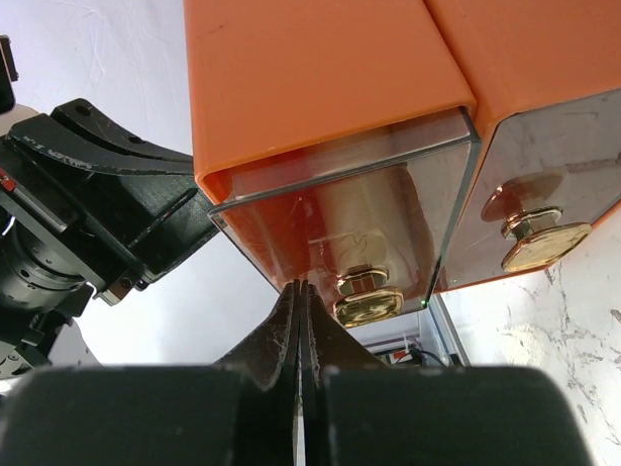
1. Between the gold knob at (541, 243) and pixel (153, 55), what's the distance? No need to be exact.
The distance is about 18in.
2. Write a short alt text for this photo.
A black gripper reaches toward glossy orange containers with clear fronts and gold knobs.
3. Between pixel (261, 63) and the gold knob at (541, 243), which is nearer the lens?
Pixel (261, 63) is nearer the lens.
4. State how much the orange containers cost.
Can't tell their price from the photo
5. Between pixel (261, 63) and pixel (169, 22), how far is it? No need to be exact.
My estimate is 16in.
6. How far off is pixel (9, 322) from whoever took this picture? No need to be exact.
Maybe 10in.
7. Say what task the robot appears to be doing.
Possibly opening a small drawer
